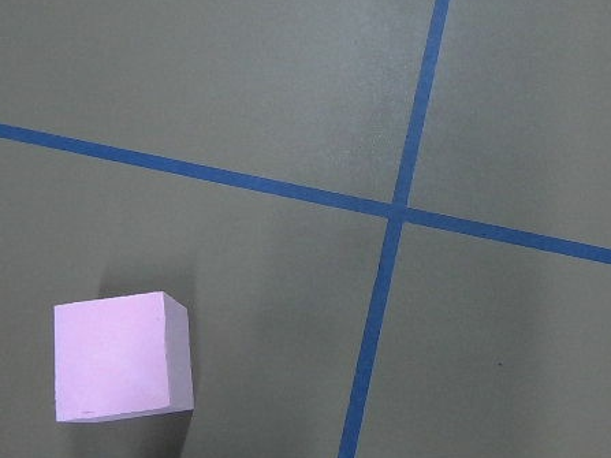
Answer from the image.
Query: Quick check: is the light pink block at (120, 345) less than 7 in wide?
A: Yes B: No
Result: A
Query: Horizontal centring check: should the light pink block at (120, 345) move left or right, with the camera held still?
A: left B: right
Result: B
